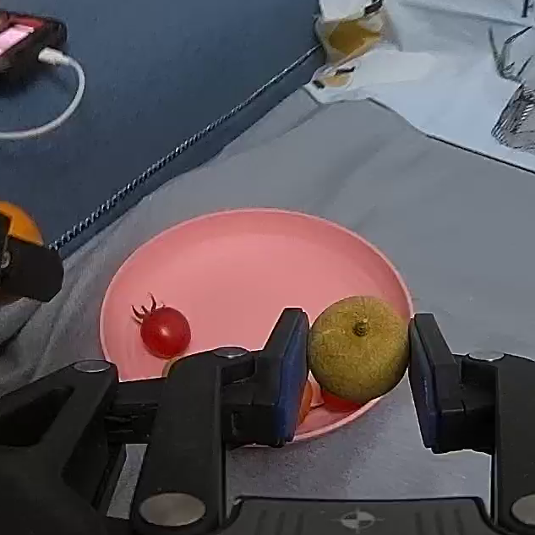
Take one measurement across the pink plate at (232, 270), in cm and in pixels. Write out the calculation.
Actual size ≈ 19.3 cm
Edges: (99, 314), (378, 249)
Size in pixels = √((378 − 99)² + (314 − 249)²) = 286 px
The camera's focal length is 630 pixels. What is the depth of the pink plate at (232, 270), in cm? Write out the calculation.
Depth = focal length × actual size / size in pixels = 630 × 19.3 / 286 = 42.5 cm
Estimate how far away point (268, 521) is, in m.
0.057
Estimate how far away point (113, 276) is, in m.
0.401
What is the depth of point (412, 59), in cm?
72.4
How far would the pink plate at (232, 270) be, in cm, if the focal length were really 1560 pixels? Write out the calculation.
Depth = focal length × actual size / size in pixels = 1560 × 19.3 / 286 = 105.3 cm
